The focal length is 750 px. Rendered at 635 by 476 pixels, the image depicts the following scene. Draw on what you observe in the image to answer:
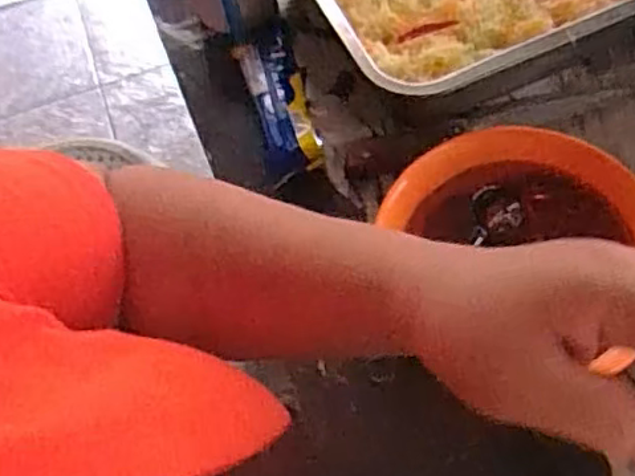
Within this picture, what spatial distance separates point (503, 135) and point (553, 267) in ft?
1.231

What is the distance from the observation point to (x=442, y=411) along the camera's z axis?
21.56 inches

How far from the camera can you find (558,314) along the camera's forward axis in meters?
0.229

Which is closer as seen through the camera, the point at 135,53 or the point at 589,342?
the point at 589,342

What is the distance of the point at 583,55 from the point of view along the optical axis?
695 millimetres

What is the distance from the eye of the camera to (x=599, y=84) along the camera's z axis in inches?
27.07

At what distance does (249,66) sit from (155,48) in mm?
1302

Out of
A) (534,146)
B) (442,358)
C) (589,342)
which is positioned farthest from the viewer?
(534,146)

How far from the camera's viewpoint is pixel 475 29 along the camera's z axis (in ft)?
2.288

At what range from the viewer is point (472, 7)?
71.1cm

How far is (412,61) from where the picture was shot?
67.9cm

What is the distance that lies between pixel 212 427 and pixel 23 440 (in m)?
0.068

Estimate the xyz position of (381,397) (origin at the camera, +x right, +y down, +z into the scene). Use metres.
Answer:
(0.048, 0.116, 0.545)

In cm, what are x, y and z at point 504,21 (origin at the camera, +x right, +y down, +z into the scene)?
(17.7, -20.3, 69.4)

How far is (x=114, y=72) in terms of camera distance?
78.89 inches

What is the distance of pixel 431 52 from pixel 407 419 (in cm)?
33.7

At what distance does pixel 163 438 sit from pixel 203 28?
613mm

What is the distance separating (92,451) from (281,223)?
5.62 inches

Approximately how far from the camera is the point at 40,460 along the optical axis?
208 millimetres

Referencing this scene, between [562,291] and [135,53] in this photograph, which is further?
[135,53]

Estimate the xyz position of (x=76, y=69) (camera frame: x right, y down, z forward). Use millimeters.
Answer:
(-629, -444, 2065)

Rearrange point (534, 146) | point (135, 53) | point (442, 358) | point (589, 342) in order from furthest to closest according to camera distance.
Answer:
1. point (135, 53)
2. point (534, 146)
3. point (442, 358)
4. point (589, 342)
